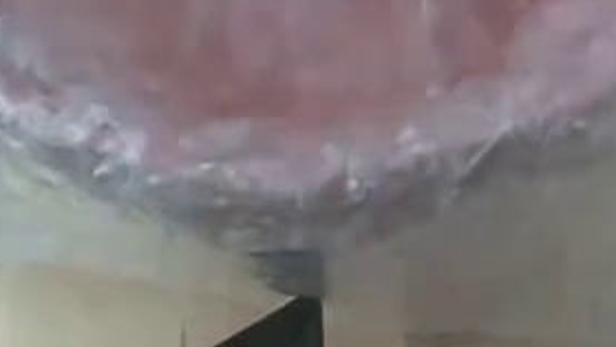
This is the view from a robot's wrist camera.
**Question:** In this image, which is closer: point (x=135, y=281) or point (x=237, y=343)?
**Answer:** I'd say point (x=237, y=343).

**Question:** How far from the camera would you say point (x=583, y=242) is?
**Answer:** 136 mm or so.

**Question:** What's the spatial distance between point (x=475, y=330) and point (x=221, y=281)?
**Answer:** Close to 52 mm.

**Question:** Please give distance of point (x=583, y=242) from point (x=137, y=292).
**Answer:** Around 91 mm, point to point.

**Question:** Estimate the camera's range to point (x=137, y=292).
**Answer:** Estimated at 154 mm.

